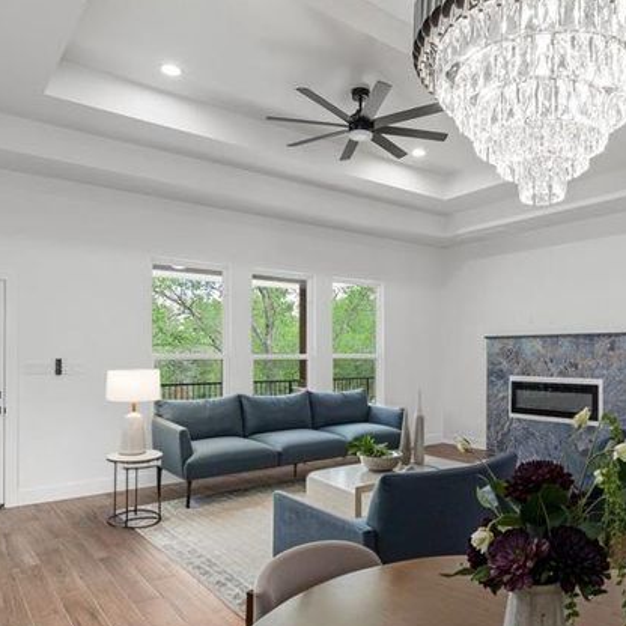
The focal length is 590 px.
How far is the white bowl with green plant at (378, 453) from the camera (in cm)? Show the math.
Edge pixels: (351, 440), (396, 468)
True size: about 36.9 cm
Size in the image = sqrt((396 - 351)^2 + (468 - 440)^2) = 53 px
Depth = focal length * true size / size in the image = 590 * 36.9 / 53 = 410.8 cm
